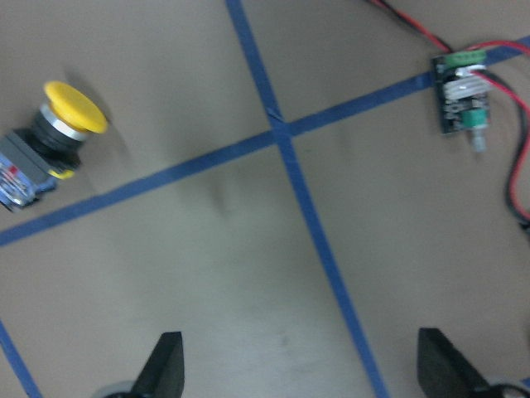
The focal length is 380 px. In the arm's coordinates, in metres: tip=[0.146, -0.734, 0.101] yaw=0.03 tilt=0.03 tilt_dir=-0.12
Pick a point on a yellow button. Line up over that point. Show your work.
Yellow button: pixel (70, 105)
Where the gripper would land: (280, 263)
Gap right in the picture: about -0.120 m
Gap up in the picture: about 0.107 m
Picture right, in the arm's axes = (cos(yaw), sin(yaw)) = (cos(0.03), sin(0.03)) = (1.000, 0.030)
Picture up, in the arm's axes = (-sin(yaw), cos(yaw)) = (-0.030, 1.000)
Move = gap right * picture right + gap up * picture up = -0.120 * (1.000, 0.030) + 0.107 * (-0.030, 1.000) = (-0.123, 0.103) m
Target = tip + move = (0.146, -0.734) + (-0.123, 0.103) = (0.023, -0.631) m
Length of the move = sqrt((-0.123)^2 + 0.103^2) = 0.160 m
Already lined up (within 0.02 m)? 0.160 >= 0.02, so no
